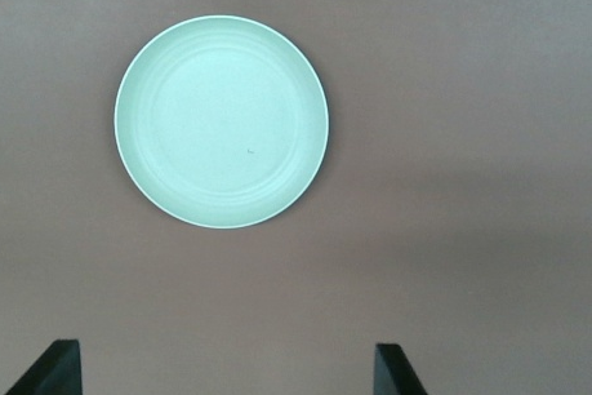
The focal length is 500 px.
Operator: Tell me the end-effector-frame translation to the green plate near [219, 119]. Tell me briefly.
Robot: That's 1.4 in left, 2.9 in up and 15.5 in forward.
